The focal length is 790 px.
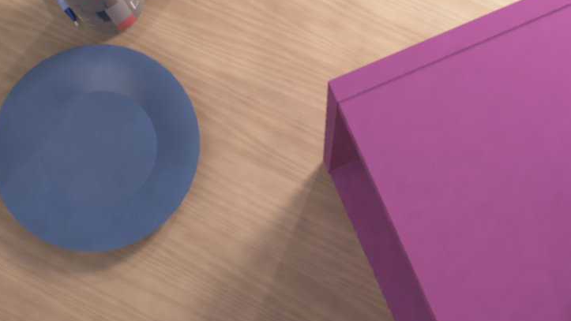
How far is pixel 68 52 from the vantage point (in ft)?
2.414

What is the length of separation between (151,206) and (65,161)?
94 millimetres

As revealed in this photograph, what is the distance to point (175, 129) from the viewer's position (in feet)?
2.381

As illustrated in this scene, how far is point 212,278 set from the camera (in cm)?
71.4

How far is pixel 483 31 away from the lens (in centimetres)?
44.8

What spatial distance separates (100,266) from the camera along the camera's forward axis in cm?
72.0

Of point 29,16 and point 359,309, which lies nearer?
point 359,309

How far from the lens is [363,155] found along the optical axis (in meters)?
0.440

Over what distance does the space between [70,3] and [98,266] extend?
0.776ft

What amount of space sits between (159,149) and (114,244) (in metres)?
0.096

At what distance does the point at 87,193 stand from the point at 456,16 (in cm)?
38.3

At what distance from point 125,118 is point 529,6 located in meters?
0.411

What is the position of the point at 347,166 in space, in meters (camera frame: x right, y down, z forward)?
(0.056, 0.006, 0.712)

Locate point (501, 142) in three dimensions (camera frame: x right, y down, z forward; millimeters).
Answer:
(120, -10, 438)

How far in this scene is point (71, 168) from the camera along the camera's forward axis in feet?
2.399

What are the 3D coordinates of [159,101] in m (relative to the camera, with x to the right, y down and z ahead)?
(-0.118, -0.055, 0.732)

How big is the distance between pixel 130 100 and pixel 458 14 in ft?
1.051

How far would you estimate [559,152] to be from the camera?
1.432 ft

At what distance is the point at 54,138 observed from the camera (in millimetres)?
736
